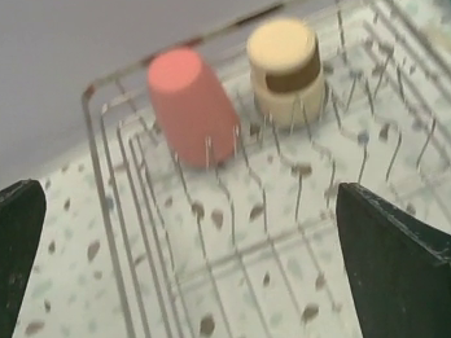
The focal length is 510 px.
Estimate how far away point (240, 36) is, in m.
0.610
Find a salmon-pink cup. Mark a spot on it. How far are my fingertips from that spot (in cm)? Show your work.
Where the fingertips would meet: pixel (189, 192), depth ≈ 14.8 cm
Salmon-pink cup: pixel (198, 121), depth ≈ 46.0 cm
Forward = object depth − fingertip depth = 46.0 − 14.8 = 31.2 cm
Right of the fingertips ≈ -0.8 cm
Down from the fingertips ≈ -1.3 cm
Straight-line distance = √(forward² + right² + down²) = √(31.2² + (-0.8)² + (-1.3)²) = 31.2 cm
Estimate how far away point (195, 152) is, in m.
0.488
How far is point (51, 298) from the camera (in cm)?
50.2
